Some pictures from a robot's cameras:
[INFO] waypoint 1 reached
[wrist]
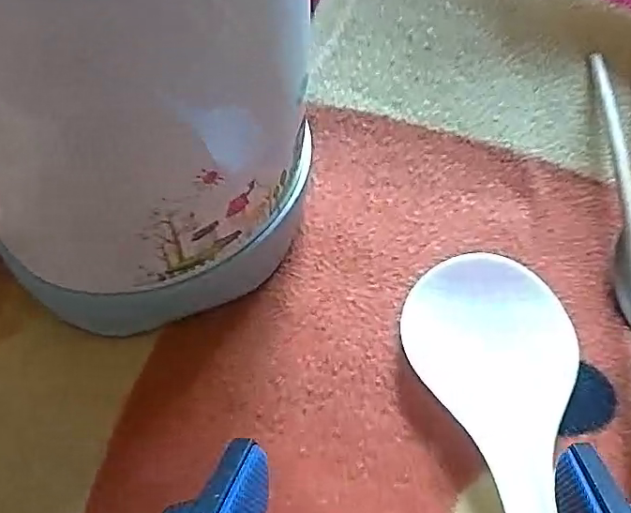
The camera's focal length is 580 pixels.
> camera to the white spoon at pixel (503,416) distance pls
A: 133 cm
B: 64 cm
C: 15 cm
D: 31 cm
C: 15 cm
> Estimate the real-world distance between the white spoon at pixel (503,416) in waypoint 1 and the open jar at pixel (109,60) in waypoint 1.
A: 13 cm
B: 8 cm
A: 13 cm
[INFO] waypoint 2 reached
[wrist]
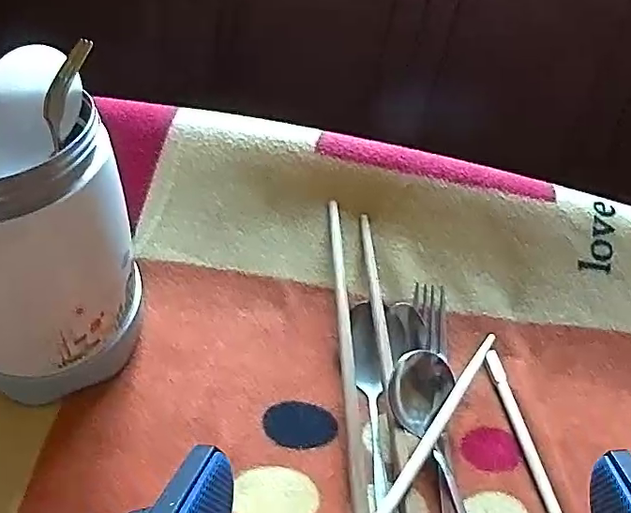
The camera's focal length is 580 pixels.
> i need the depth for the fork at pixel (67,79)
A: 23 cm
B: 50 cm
A: 23 cm
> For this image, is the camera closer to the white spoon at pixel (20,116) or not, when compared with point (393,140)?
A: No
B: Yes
B: Yes
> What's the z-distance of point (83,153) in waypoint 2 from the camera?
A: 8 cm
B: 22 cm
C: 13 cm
B: 22 cm
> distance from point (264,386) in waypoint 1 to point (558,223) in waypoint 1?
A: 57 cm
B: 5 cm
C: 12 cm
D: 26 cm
C: 12 cm
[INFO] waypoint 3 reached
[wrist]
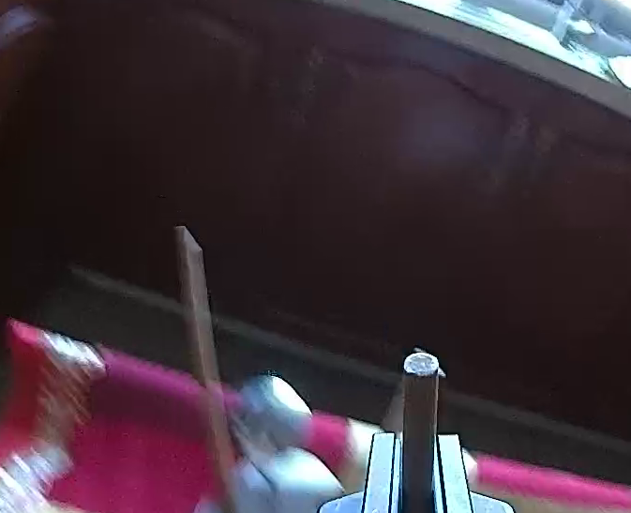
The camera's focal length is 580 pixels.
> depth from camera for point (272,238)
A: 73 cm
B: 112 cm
B: 112 cm
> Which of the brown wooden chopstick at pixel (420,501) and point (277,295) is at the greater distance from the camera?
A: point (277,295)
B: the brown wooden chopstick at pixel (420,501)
A: point (277,295)
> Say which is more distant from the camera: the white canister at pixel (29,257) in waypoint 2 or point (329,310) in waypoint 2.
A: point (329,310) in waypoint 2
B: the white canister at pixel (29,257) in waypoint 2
A: point (329,310) in waypoint 2
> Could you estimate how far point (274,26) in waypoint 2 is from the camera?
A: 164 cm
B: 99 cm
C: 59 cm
B: 99 cm
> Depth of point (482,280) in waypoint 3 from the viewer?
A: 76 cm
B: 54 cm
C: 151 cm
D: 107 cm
D: 107 cm
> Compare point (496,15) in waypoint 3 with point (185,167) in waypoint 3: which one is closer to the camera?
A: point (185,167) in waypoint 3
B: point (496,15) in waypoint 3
A: point (185,167) in waypoint 3
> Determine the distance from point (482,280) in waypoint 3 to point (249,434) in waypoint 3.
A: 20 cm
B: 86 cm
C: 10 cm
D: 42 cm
B: 86 cm
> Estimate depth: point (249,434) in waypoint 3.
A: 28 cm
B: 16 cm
A: 28 cm
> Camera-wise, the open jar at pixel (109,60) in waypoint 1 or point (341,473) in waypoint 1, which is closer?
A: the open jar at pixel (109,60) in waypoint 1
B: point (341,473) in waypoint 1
A: the open jar at pixel (109,60) in waypoint 1
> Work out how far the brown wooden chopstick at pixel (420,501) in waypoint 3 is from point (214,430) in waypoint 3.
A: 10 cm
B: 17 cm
B: 17 cm
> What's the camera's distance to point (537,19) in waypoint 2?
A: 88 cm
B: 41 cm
A: 88 cm
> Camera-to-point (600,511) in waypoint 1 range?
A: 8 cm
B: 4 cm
A: 8 cm
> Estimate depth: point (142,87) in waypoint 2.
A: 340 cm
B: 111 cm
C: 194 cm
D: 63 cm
B: 111 cm
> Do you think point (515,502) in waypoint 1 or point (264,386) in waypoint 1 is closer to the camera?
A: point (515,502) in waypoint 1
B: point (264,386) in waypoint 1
A: point (515,502) in waypoint 1
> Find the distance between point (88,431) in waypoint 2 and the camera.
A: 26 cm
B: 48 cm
A: 26 cm
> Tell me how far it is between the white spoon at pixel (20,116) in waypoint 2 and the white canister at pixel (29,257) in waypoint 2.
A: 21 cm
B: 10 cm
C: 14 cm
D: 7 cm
D: 7 cm
